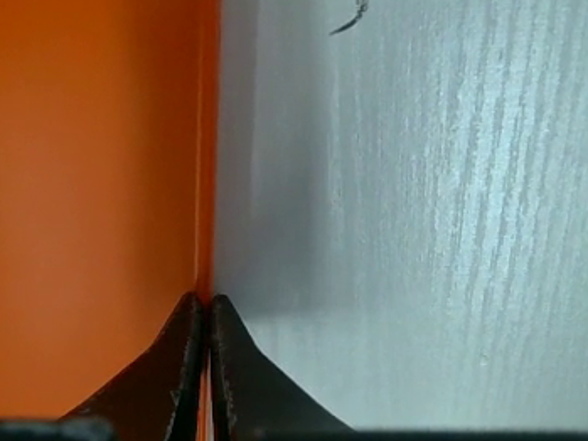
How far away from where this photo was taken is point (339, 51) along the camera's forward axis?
0.414ft

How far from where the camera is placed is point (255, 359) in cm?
10.2

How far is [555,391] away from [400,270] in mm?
47

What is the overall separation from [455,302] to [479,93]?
0.151ft

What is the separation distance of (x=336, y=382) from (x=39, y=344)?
7.3cm

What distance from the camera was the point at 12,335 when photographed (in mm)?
157

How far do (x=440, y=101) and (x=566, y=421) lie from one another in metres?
0.084

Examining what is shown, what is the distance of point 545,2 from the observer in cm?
12.1

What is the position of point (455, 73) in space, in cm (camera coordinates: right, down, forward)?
(3.0, -2.7, 12.7)

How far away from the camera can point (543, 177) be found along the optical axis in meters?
0.135

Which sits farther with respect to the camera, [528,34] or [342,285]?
[342,285]

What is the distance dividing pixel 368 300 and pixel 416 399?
30 millimetres

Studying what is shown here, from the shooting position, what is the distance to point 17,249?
0.481 feet

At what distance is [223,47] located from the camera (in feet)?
0.414

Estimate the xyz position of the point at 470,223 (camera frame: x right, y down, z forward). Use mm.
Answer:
(36, 1, 140)

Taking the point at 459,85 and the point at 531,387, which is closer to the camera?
the point at 459,85

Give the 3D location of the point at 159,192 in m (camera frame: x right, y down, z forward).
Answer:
(-0.029, -0.006, 0.139)

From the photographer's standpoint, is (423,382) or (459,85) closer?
(459,85)

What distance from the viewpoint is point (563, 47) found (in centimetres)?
12.4

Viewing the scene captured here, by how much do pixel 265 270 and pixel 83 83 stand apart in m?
0.056

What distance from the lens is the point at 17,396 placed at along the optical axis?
0.165 m
